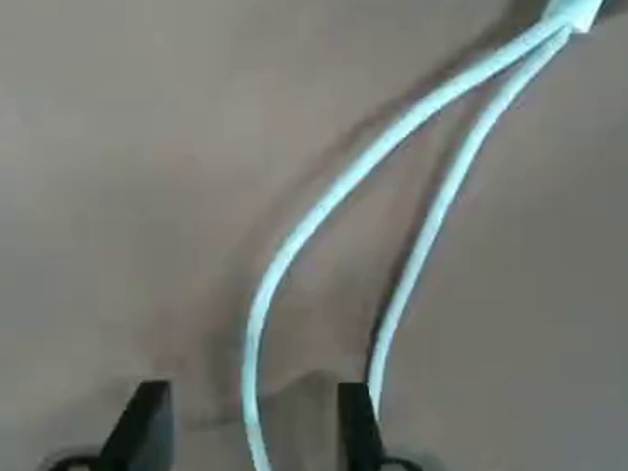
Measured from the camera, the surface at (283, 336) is 16.5 cm away.
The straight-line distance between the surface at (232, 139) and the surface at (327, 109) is 2.3 cm.
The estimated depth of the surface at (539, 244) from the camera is 16.4 cm.
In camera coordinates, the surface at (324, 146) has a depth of 15.3 cm.
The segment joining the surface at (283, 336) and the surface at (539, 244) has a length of 6.7 cm.
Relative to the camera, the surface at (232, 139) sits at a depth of 15.0 cm.
